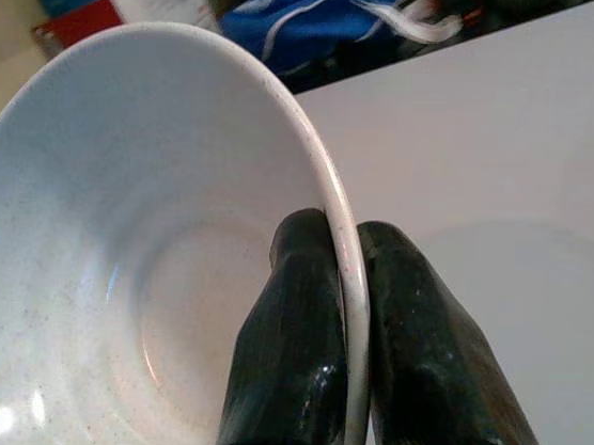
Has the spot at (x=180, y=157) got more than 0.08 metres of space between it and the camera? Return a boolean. True
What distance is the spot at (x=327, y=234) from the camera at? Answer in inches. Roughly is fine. It's roughly 3 inches from the lens.
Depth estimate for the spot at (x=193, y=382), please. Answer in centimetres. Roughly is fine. 14 centimetres, roughly.
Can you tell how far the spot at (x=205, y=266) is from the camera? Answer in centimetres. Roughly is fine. Depth: 14 centimetres.
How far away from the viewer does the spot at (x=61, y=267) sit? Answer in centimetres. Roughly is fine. The spot at (x=61, y=267) sits about 16 centimetres away.
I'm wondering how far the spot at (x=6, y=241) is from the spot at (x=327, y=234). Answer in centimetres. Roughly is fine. I get 13 centimetres.
